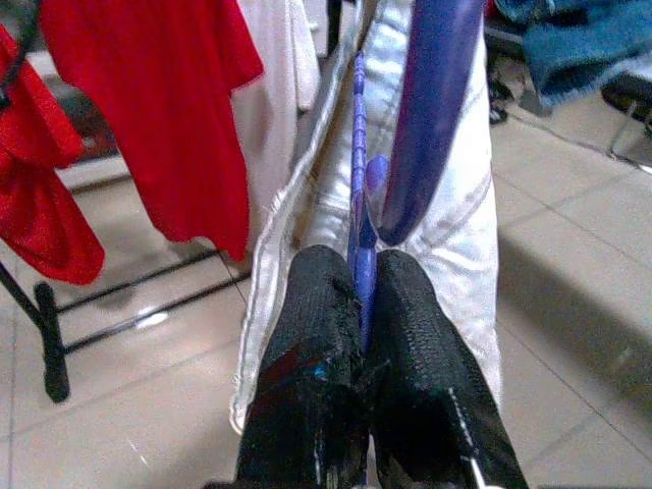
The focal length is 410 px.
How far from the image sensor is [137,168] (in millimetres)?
874

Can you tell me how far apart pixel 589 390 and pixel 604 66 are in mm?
767

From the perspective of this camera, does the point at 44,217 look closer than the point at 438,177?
No

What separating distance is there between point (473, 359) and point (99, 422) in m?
0.962

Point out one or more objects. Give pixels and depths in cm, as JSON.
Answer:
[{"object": "rack", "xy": [49, 357], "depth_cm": 90.5}]

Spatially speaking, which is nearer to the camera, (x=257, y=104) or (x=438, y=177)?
(x=438, y=177)

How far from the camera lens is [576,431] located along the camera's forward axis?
85.6 cm

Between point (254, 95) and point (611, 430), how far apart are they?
992 millimetres

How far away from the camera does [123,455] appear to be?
0.787 meters

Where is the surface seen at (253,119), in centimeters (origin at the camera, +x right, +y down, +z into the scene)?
(-14.7, -24.8, 83.6)

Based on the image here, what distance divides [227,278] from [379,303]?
1.053 metres

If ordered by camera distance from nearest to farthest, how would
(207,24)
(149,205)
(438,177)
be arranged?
(438,177) → (207,24) → (149,205)

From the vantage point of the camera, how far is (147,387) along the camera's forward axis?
0.885 m

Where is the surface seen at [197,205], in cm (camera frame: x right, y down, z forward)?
(-29.6, -8.6, 95.2)

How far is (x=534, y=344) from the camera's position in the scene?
100.2 cm

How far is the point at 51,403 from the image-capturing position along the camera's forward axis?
859 millimetres

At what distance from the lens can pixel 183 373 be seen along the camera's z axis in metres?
0.907

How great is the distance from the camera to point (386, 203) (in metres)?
0.064
